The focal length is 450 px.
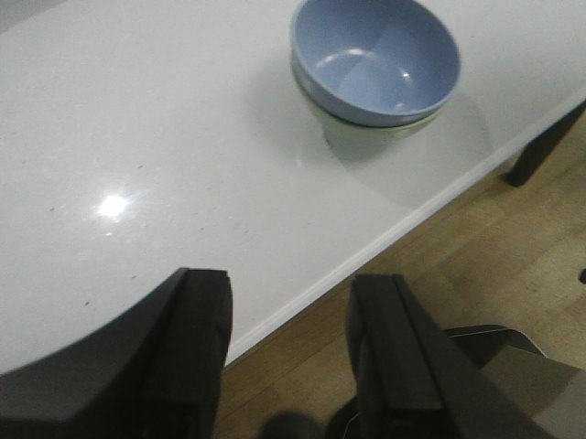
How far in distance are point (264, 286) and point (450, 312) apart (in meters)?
0.914

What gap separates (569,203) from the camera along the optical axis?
1240 mm

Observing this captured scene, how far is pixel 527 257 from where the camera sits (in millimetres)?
1180

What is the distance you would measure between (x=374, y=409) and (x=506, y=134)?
14.23 inches

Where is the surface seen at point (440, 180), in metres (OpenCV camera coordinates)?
(0.122, -0.015, 0.372)

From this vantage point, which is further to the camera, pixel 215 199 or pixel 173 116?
pixel 173 116

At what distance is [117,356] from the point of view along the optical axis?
0.076 metres

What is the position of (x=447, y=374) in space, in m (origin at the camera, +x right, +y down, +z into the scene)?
(0.026, 0.030, 0.078)

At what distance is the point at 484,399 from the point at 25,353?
342mm

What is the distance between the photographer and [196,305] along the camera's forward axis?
3.97 inches

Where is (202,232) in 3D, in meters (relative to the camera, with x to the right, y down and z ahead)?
(-0.072, 0.027, 0.356)

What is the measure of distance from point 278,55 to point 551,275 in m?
1.048

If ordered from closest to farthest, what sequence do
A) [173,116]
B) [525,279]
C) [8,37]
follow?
1. [173,116]
2. [8,37]
3. [525,279]

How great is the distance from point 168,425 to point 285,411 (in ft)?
3.391

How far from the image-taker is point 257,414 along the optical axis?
1013 millimetres

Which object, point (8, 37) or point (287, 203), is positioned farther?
point (8, 37)

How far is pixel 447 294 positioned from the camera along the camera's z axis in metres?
1.143

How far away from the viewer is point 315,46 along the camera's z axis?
0.371 meters

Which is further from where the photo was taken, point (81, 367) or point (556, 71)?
point (556, 71)

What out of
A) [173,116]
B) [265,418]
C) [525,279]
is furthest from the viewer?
[525,279]

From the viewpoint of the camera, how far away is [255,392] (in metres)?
1.032

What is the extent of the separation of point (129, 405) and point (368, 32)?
376 mm

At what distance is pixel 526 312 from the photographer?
44.16 inches
